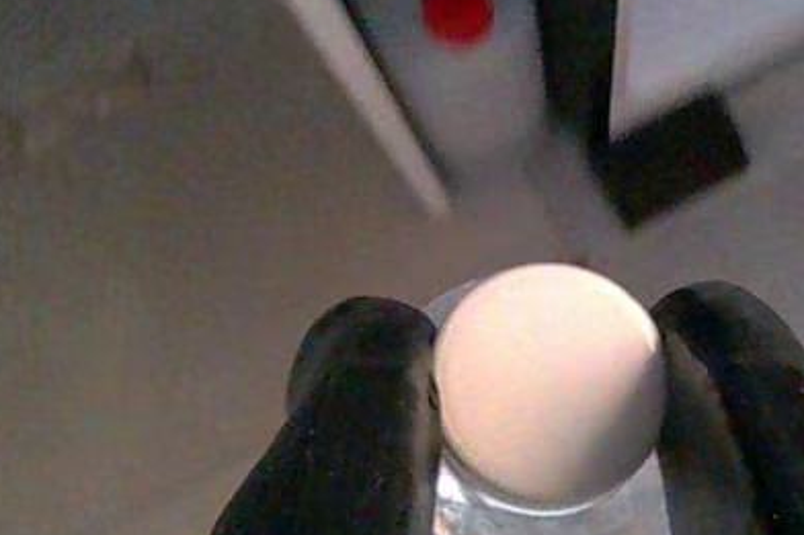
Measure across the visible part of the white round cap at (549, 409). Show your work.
Physical size: about 2.7 cm
Edges: (549, 265), (549, 507)
Size in pixels = 507 - 265 = 242 px
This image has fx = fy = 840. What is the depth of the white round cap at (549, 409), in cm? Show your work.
Depth = focal length * physical size / size in pixels = 840 * 2.7 / 242 = 9.4 cm
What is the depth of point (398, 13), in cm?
47.3
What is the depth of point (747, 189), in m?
0.661
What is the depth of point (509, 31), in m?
0.484
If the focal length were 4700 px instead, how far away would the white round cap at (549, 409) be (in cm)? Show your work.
Depth = focal length * physical size / size in pixels = 4700 * 2.7 / 242 = 52.4 cm
